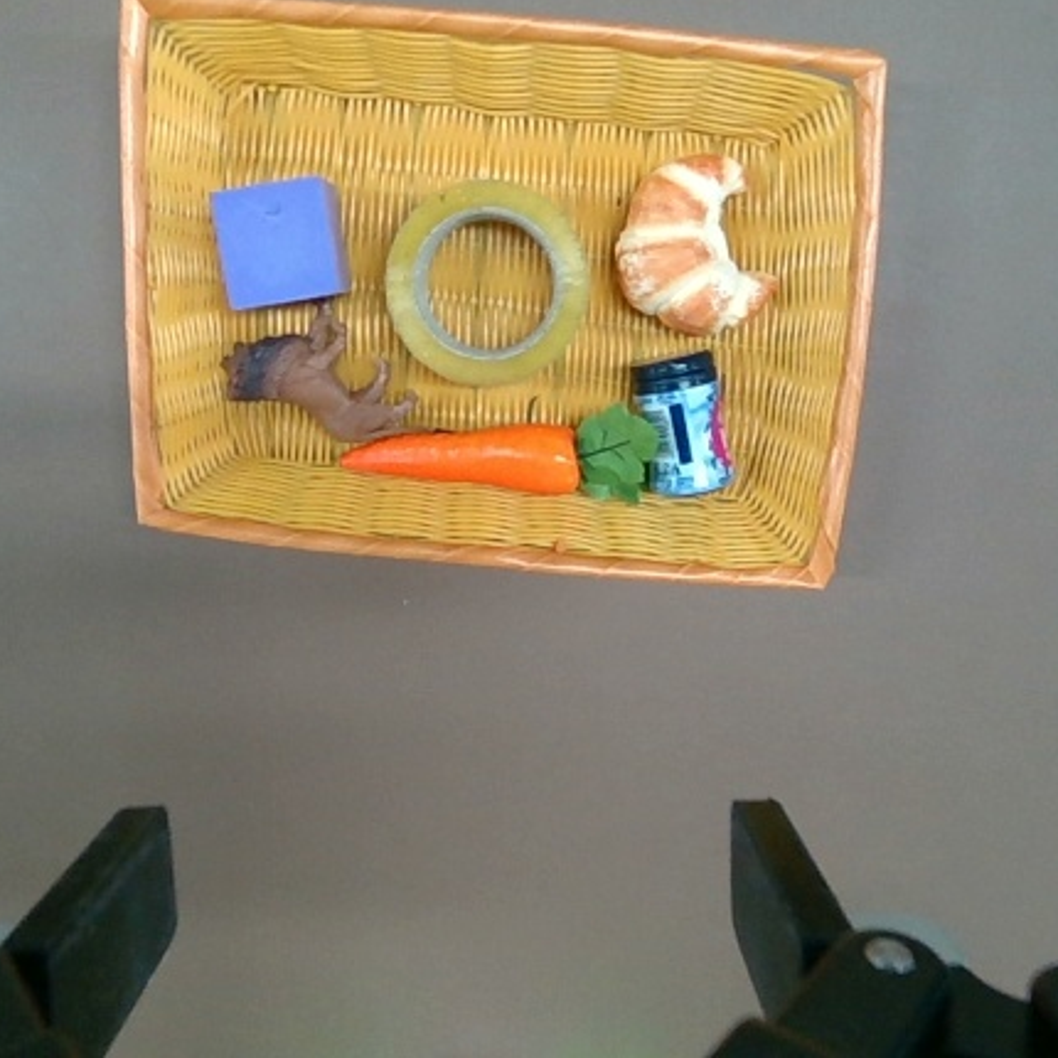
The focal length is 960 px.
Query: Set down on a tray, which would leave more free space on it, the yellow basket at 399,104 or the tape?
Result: The tape.
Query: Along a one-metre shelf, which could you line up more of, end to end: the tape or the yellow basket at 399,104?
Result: The tape.
